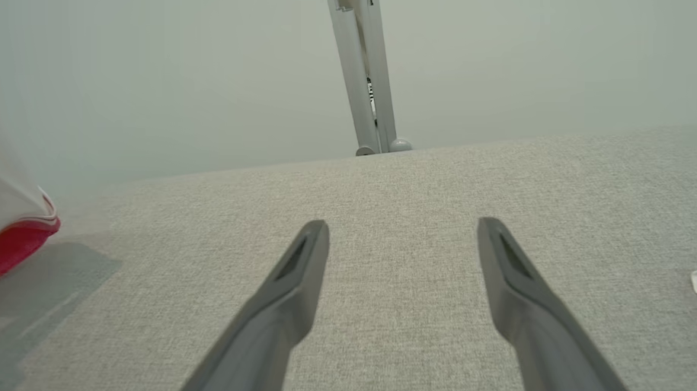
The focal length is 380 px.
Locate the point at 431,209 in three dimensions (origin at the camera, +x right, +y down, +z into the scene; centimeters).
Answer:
(6.3, 1.1, 28.0)

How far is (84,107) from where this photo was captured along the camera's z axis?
726 mm

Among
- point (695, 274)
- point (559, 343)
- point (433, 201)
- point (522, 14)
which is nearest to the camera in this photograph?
point (559, 343)

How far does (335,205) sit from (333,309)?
0.111 meters

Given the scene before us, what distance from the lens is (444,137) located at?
67.0cm

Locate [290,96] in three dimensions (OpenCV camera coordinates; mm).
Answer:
(-99, -171, 666)

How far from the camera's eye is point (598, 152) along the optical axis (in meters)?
0.318

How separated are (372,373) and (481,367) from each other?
52 mm

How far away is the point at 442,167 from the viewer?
341 mm

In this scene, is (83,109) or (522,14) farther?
(83,109)

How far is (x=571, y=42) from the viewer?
21.66 inches

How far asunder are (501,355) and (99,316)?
24.7 cm

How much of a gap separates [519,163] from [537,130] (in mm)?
373

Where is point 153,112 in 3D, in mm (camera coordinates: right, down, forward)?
(-352, -150, 715)

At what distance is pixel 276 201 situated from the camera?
336 millimetres

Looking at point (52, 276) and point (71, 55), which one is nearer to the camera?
point (52, 276)

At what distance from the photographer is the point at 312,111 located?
67.7 cm

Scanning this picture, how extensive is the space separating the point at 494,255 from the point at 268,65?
624 mm

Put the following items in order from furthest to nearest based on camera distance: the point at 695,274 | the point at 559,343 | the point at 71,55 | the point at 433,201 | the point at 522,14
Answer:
the point at 71,55 > the point at 522,14 > the point at 433,201 > the point at 695,274 > the point at 559,343

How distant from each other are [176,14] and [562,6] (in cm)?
59.5

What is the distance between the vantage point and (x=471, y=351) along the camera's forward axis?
0.583ft

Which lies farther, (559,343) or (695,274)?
(695,274)

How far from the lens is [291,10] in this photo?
590 mm
